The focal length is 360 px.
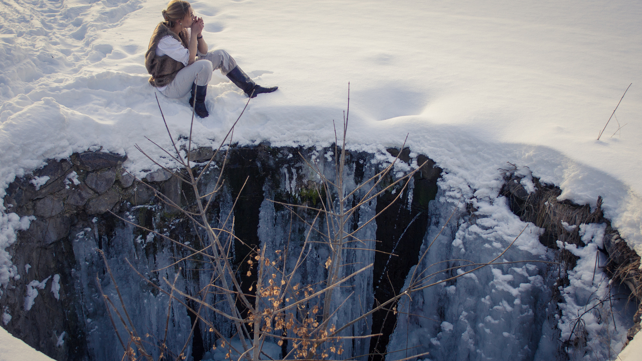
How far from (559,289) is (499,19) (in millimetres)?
5476

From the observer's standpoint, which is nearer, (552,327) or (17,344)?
(17,344)

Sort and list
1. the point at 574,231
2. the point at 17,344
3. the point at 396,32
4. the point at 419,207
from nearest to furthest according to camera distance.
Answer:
the point at 17,344
the point at 574,231
the point at 419,207
the point at 396,32

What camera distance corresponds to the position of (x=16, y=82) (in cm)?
382

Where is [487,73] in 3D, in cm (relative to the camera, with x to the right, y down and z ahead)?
(227, -145, 481)

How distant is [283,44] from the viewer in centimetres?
564

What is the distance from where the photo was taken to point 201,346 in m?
4.46

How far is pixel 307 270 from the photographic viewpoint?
168 inches

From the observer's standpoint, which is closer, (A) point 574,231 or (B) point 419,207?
(A) point 574,231

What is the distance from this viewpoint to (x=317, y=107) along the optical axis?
3986 millimetres

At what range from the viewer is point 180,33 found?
151 inches

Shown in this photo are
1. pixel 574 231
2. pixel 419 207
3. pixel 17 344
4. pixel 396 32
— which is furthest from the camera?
pixel 396 32

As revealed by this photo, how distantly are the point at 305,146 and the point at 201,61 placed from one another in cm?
140

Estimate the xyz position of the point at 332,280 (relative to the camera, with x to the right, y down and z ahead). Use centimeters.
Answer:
(9, 73, 260)

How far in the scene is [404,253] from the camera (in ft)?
12.9

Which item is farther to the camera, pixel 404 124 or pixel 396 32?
pixel 396 32

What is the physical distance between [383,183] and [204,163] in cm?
189

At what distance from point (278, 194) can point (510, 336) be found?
2.69 m

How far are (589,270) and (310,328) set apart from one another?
2494 mm

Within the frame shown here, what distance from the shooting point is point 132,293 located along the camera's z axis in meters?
3.88

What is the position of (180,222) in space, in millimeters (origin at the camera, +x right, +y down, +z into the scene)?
(-1540, 461, 3909)

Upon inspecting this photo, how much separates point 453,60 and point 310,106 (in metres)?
2.56

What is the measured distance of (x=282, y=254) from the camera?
4.23 meters
